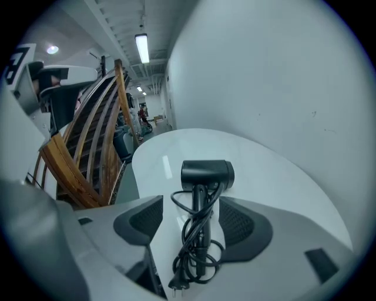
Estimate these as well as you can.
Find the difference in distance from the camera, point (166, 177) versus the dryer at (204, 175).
9.3 centimeters, approximately.
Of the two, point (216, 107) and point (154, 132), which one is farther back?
Point (154, 132) is the more distant one.
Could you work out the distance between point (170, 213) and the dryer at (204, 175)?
The distance is about 11.0 centimeters.
